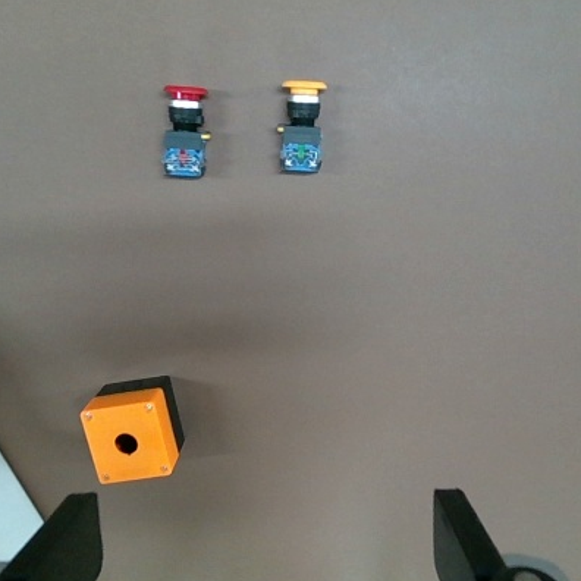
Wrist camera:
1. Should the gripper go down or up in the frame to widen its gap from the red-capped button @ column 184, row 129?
down
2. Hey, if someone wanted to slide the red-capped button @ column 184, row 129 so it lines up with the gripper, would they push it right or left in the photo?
right
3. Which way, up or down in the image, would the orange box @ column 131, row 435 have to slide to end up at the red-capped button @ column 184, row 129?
up
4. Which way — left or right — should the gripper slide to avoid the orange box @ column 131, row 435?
right
